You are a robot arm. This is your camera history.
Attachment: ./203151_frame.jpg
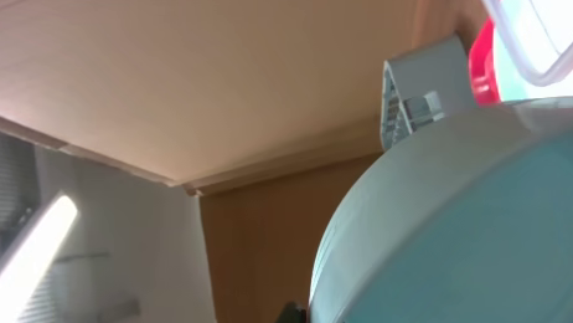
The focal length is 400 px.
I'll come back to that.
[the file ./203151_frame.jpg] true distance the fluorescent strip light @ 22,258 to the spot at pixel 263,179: 146cm
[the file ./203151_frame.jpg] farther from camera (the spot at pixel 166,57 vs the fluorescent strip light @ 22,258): The fluorescent strip light @ 22,258
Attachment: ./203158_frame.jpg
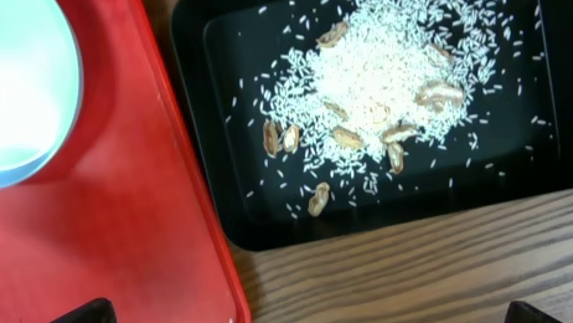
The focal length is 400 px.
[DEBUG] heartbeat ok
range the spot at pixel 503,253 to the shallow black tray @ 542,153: 8cm
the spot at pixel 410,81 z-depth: 29cm
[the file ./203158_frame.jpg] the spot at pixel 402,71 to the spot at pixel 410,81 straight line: 1cm
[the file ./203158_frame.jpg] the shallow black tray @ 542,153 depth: 29cm
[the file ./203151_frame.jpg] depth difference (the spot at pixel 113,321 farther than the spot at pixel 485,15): 240cm
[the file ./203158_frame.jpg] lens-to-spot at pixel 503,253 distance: 31cm
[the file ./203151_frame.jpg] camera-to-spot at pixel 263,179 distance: 130cm
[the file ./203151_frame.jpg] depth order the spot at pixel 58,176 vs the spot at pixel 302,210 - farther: The spot at pixel 58,176
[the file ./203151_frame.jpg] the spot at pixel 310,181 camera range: 126cm
